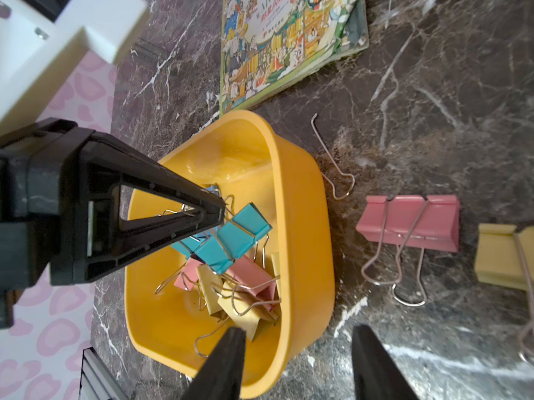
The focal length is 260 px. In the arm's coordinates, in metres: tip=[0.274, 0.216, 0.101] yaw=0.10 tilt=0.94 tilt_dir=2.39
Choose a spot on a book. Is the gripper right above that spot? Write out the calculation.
Book: at (286, 20)
Where the gripper would land: (393, 304)
Offset right in the image ≈ -0.075 m
Offset up in the image ≈ 0.222 m
Image right, in the arm's axes = (cos(yaw), sin(yaw)) = (cos(0.10), sin(0.10)) = (0.995, 0.100)
Image up, in the arm's axes = (-sin(yaw), cos(yaw)) = (-0.100, 0.995)
Move = offset right * image right + offset up * image up = -0.075 * (0.995, 0.100) + 0.222 * (-0.100, 0.995) = (-0.097, 0.213) m
Target = tip + move = (0.274, 0.216) + (-0.097, 0.213) = (0.177, 0.429) m
Length of the move = sqrt((-0.097)^2 + 0.213^2) = 0.234 m
Lined up (within 0.02 m)? 0.234 >= 0.02, so no
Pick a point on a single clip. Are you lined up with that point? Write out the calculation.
Single clip: at (243, 233)
Where the gripper would land: (393, 304)
Offset right in the image ≈ -0.098 m
Offset up in the image ≈ 0.042 m
Image right, in the arm's axes = (cos(yaw), sin(yaw)) = (cos(0.10), sin(0.10)) = (0.995, 0.100)
Image up, in the arm's axes = (-sin(yaw), cos(yaw)) = (-0.100, 0.995)
Move = offset right * image right + offset up * image up = -0.098 * (0.995, 0.100) + 0.042 * (-0.100, 0.995) = (-0.102, 0.032) m
Target = tip + move = (0.274, 0.216) + (-0.102, 0.032) = (0.172, 0.248) m
Length of the move = sqrt((-0.102)^2 + 0.032^2) = 0.107 m
Lined up (within 0.02 m)? 0.107 >= 0.02, so no
